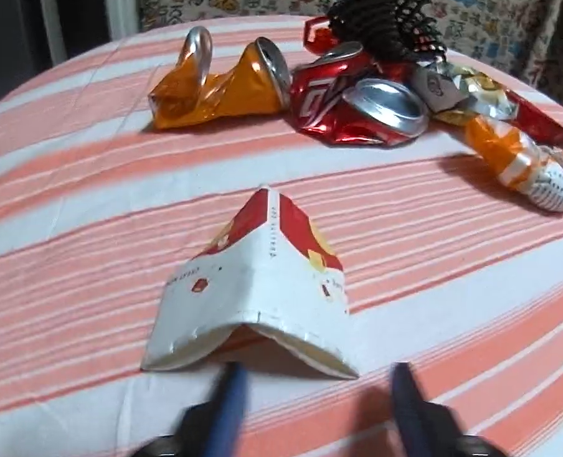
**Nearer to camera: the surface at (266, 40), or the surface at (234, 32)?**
The surface at (266, 40).

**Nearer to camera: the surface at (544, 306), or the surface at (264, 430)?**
The surface at (264, 430).

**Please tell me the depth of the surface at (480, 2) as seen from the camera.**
719 millimetres.

